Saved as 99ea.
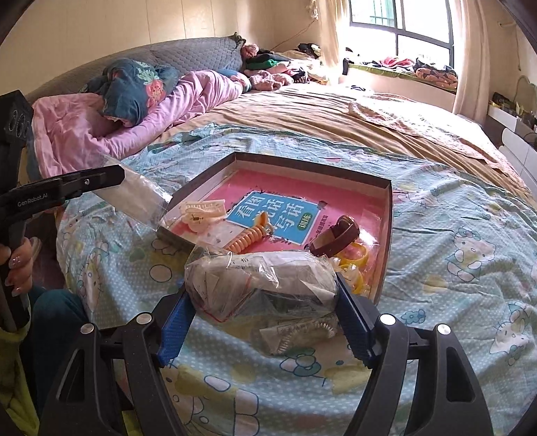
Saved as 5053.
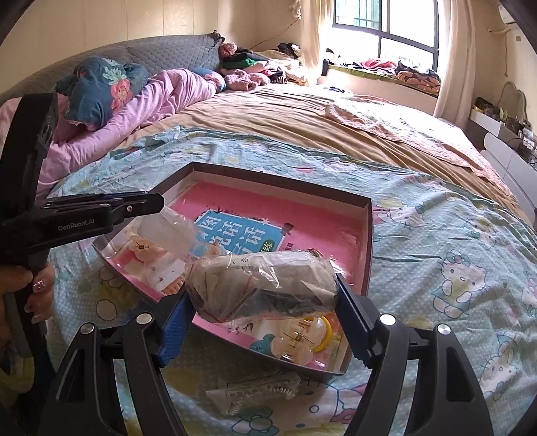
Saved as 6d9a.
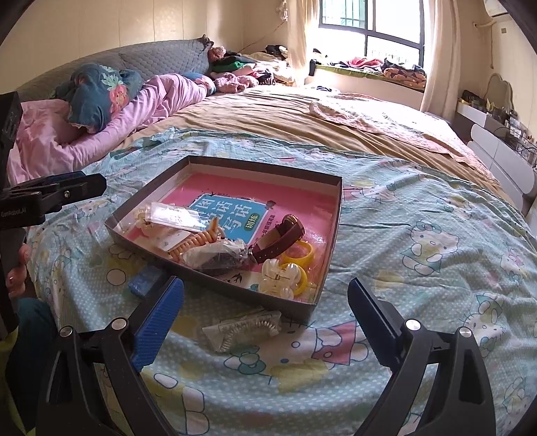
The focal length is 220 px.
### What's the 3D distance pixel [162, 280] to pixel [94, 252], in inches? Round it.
6 in

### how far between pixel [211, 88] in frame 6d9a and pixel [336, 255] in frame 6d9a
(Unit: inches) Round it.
59 in

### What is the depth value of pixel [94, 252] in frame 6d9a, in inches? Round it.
9 in

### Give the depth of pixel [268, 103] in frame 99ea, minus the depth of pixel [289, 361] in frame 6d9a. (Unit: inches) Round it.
32 in

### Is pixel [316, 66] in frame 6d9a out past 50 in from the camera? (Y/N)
Y

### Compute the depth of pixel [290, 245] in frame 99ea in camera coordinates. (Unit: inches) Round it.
10 in

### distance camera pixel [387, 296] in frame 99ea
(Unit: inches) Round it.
8 in

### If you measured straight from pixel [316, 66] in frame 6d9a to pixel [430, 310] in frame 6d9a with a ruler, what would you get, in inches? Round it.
114 in

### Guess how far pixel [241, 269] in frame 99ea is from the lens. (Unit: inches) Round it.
4 in

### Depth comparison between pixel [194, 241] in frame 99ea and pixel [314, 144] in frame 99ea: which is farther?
pixel [314, 144] in frame 99ea

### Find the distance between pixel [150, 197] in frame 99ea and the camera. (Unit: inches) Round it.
7 in

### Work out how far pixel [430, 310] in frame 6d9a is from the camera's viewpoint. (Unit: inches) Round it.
7 in

